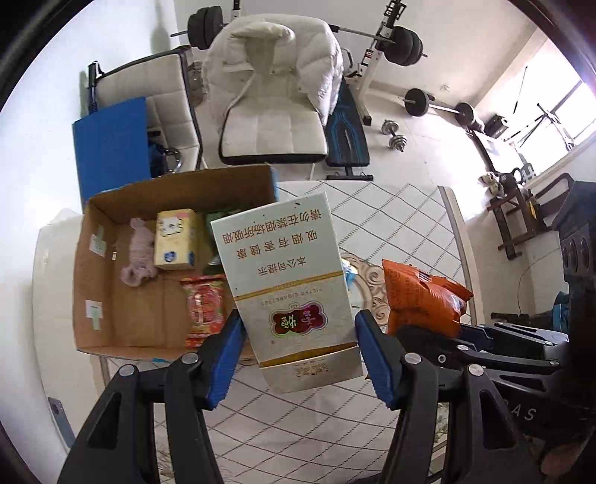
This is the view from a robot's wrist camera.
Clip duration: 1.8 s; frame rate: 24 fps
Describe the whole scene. A robot gripper with blue pads holds a white carton with red Chinese writing above a table with a diamond-patterned cover. An open cardboard box with a few items inside is on the left, and an orange packet is on the right. Chairs, barbells and dumbbells are in the room behind.
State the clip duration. 1.8 s
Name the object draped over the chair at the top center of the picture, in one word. Jacket
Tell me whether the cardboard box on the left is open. Yes, the cardboard box is open.
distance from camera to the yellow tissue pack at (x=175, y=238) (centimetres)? 33.9
